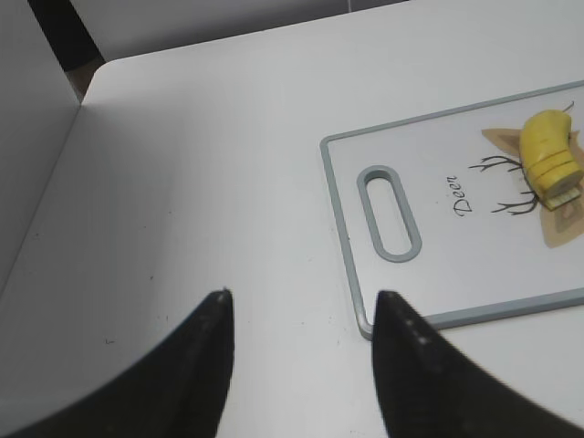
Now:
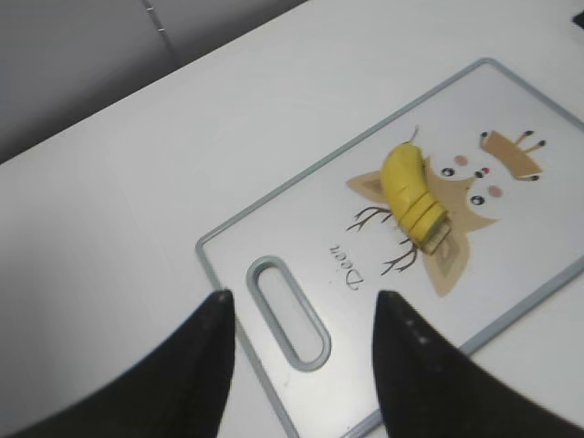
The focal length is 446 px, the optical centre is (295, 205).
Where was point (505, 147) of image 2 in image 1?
out of view
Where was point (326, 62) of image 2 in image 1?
[495, 35]
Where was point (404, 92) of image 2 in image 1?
[568, 75]
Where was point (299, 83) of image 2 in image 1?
[463, 45]
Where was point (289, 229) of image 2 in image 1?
[412, 152]
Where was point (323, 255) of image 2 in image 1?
[438, 181]
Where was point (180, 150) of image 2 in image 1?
[332, 69]
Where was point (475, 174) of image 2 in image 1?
out of view
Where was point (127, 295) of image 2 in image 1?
[249, 160]
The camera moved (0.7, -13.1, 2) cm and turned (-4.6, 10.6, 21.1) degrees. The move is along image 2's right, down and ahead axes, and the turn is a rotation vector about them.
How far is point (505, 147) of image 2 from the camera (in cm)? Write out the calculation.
Match in image 1: out of view, so can't triangulate
Depth ≈ 41.4 cm
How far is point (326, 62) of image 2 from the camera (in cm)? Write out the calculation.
Match in image 1: (495, 35)
Lens distortion: small
Without the rotation = (495, 35) rotated by (4.6, -10.6, -21.1) degrees = (332, -43)
Parallax in y = -43 − 62 = -105 px
Pixels from centre = -43 − 205 = -248 px
Depth = (focal length × move down − pixels from centre × move ahead) / parallax = (446 × (-13.1) − (-248) × 2) / (-105) = (-5842.6 − (-496)) / (-105) = -5346.6 / (-105) = 50.9 cm
